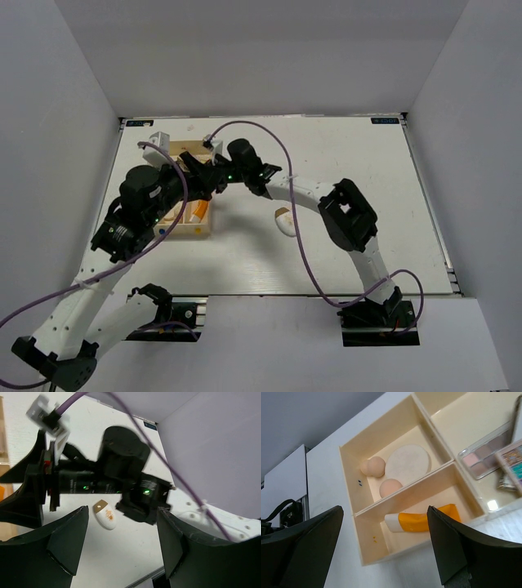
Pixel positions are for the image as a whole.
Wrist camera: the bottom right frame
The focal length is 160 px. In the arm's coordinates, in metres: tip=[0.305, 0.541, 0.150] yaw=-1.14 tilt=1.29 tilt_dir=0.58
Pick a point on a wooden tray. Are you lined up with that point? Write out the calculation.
Wooden tray: at (397, 497)
Spot straight below the gripper: (420, 526)
Error right in the picture: about -0.021 m
Error up in the picture: about 0.040 m
Picture right, in the arm's axes = (cos(yaw), sin(yaw)) = (cos(-1.14), sin(-1.14)) = (0.418, -0.909)
Picture up, in the arm's axes = (-sin(yaw), cos(yaw)) = (0.909, 0.418)
Move = error right * picture right + error up * picture up = -0.021 * (0.418, -0.909) + 0.040 * (0.909, 0.418) = (0.028, 0.036) m
Target = tip + move = (0.305, 0.541) + (0.028, 0.036) = (0.333, 0.577) m
Length of the move = sqrt(0.028^2 + 0.036^2) = 0.046 m
Lined up (within 0.02 m)? 0.046 >= 0.02, so no
